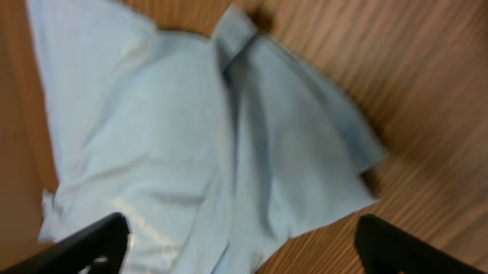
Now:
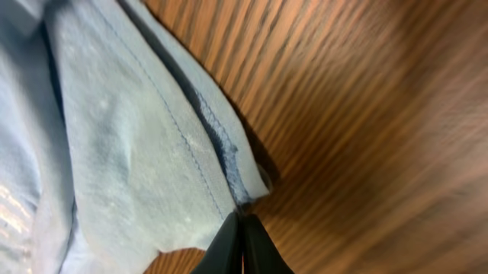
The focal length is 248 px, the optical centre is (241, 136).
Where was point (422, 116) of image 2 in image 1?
[465, 158]
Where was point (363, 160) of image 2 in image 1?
[428, 186]
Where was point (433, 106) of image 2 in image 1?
[471, 153]
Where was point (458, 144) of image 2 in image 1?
out of view
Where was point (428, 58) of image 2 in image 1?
[463, 127]
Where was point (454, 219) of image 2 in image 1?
out of view
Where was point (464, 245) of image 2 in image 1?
out of view
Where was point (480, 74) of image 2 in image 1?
out of view
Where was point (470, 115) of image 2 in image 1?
out of view
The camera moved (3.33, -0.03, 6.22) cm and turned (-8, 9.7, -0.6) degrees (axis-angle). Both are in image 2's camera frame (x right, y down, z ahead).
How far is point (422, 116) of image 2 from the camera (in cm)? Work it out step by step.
Match in image 1: (465, 158)
Lens distortion: small
Corrected for the turn = (465, 158) rotated by (8, -9.7, 0.6) degrees = (398, 125)
Disparity in x = 398 - 422 = -24 px
Pixels from centre = 398 - 241 = 157 px
Depth = (focal length × move right - pixels from centre × move ahead) / disparity = (248 × 3.33 - 157 × 6.22) / (-24) = (825.84 - 976.54) / (-24) = -150.7 / (-24) = 6.3 cm
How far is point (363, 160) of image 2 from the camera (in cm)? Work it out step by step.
Match in image 1: (428, 186)
Lens distortion: small
Corrected for the turn = (428, 186) rotated by (8, -9.7, 0.6) degrees = (366, 149)
Disparity in y = 149 - 160 = -11 px
Pixels from centre = 149 - 136 = 13 px
Depth = (focal length × move down - pixels from centre × move ahead) / disparity = (248 × (-0.03) - 13 × 6.22) / (-11) = (-7.44 - 80.86) / (-11) = -88.3 / (-11) = 8.0 cm
